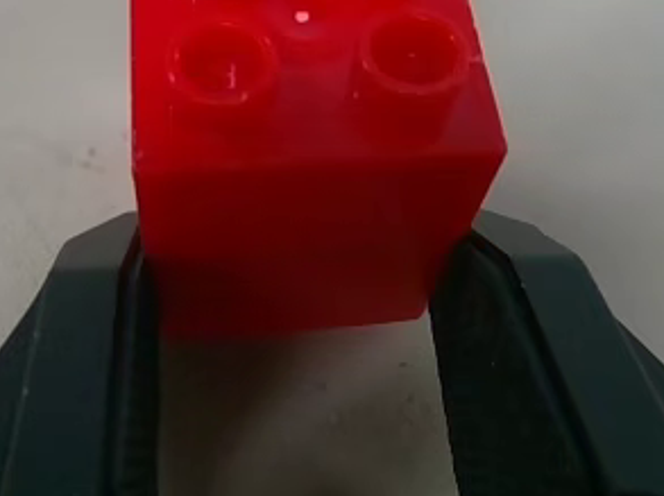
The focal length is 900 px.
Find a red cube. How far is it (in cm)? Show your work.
Location: (320, 139)
Edge pixels: (133, 114), (495, 100)
Apparent size = sqrt((495 - 133)**2 + (114 - 100)**2) = 362 px
True size ~ 3.1 cm
Depth = focal length * true size / apparent size = 900 * 3.1 / 362 = 7.7 cm
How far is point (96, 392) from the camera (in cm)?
6.6
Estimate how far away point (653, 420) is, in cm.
6.3
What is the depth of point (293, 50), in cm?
8.0
